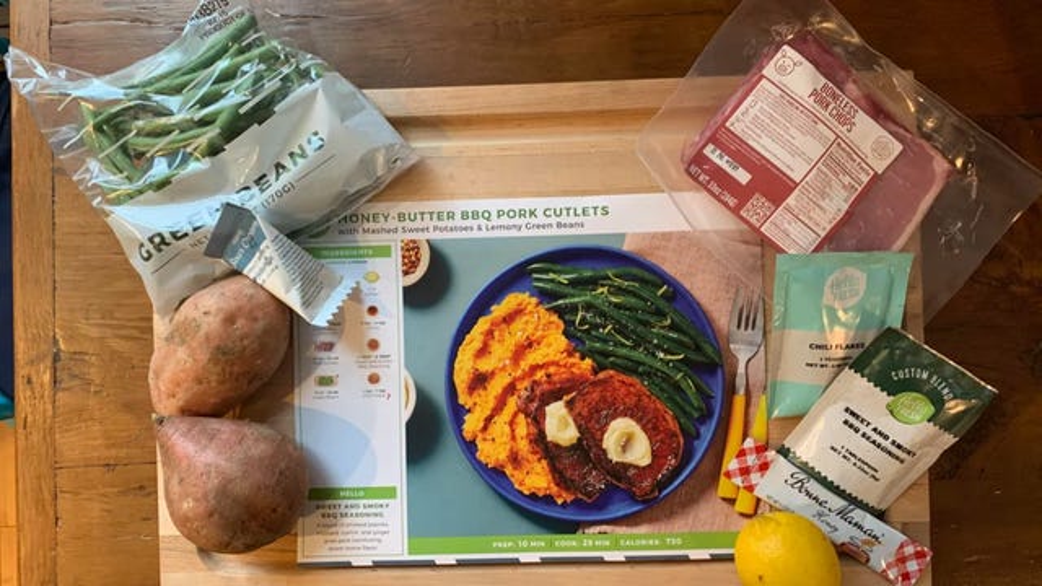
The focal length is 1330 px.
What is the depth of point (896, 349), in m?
0.783
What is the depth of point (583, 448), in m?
0.795
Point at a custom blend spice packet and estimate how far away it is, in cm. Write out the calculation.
Location: (886, 420)
Edges: (809, 474), (961, 368)
Apparent span = √((961 − 809)² + (474 − 368)²) = 185 px
Actual span ≈ 10.9 cm
Distance = focal length × actual span ÷ apparent span = 1330 × 10.9 ÷ 185 = 78.4 cm
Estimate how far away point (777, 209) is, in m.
0.793
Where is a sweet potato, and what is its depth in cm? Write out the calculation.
Location: (230, 481)
Edges: (157, 440), (297, 518)
Apparent span = √((297 − 157)² + (518 − 440)²) = 160 px
Actual span ≈ 9.0 cm
Distance = focal length × actual span ÷ apparent span = 1330 × 9.0 ÷ 160 = 74.8 cm
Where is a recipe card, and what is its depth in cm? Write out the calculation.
Location: (477, 380)
Edges: (298, 415), (761, 367)
Apparent span = √((761 − 298)² + (415 − 367)²) = 465 px
Actual span ≈ 27.9 cm
Distance = focal length × actual span ÷ apparent span = 1330 × 27.9 ÷ 465 = 79.8 cm
